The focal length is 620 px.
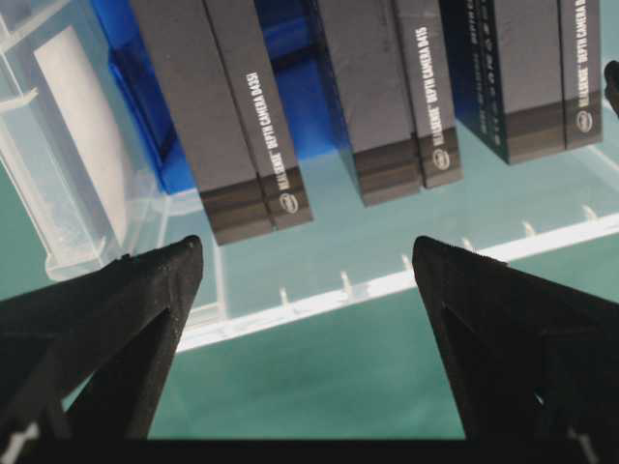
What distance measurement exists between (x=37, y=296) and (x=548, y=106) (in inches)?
10.66

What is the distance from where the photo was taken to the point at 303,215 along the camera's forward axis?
0.323 metres

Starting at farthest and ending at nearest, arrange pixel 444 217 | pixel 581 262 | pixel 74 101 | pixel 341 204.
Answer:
pixel 581 262, pixel 341 204, pixel 444 217, pixel 74 101

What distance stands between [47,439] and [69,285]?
3.8cm

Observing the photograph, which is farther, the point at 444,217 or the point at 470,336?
the point at 444,217

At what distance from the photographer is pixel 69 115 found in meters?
0.269

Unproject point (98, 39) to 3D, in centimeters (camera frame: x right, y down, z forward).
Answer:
(-11.0, -10.3, 33.5)

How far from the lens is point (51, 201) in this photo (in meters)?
0.252

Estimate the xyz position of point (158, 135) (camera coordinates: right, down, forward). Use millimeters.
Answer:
(-87, -57, 381)

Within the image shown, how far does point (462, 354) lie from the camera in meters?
0.134

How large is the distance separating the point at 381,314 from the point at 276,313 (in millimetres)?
221

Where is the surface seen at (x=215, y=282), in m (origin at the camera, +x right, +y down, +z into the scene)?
(-0.043, 0.028, 0.314)

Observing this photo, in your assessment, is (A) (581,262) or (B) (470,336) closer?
(B) (470,336)

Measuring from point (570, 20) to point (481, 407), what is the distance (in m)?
0.233

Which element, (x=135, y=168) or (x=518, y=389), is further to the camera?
(x=135, y=168)

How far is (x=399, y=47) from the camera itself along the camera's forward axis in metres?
0.290

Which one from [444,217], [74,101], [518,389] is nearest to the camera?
[518,389]

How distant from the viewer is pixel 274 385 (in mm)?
514

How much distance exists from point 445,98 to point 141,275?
218mm

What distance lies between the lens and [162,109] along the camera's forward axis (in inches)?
14.79

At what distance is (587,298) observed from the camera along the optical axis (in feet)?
0.355

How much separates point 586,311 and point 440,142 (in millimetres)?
222

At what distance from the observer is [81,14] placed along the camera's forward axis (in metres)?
0.319
